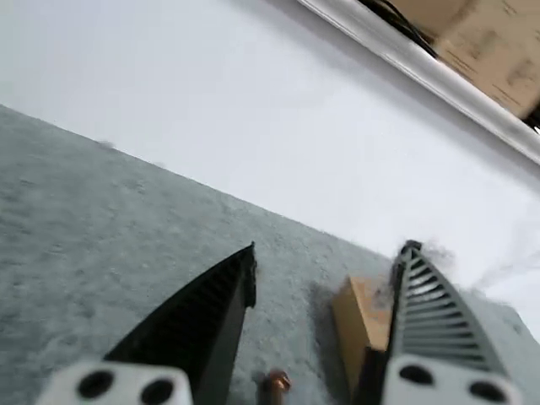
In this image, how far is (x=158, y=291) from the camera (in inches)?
11.63

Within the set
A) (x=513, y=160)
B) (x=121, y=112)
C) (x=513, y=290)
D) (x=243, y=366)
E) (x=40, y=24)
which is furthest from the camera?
(x=513, y=290)

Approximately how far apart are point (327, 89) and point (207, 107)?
0.460 feet

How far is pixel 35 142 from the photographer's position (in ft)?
1.20

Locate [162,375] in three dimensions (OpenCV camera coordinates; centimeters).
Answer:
(-2.0, 3.3, 7.3)

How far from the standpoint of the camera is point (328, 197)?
524 millimetres

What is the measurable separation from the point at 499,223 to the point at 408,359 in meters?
0.63

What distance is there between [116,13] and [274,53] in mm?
160

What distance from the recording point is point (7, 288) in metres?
0.23

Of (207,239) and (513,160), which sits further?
(513,160)

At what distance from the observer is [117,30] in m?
0.37

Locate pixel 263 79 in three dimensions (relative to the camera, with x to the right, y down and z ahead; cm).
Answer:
(-0.7, -13.6, 42.2)

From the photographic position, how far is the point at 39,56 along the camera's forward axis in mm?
375

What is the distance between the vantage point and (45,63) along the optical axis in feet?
1.24

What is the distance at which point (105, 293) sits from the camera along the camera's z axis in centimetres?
26.9

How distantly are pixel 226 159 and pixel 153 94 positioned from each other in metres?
0.11

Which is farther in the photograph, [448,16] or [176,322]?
[448,16]

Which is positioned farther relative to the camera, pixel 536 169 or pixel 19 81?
pixel 536 169

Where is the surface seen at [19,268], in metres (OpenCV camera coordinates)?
(-0.163, 0.043, 0.249)

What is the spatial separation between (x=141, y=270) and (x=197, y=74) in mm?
219

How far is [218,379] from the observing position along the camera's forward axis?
0.301 ft

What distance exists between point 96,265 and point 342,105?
319 millimetres

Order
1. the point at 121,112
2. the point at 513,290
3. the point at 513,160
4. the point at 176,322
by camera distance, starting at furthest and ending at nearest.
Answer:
the point at 513,290 > the point at 513,160 > the point at 121,112 > the point at 176,322
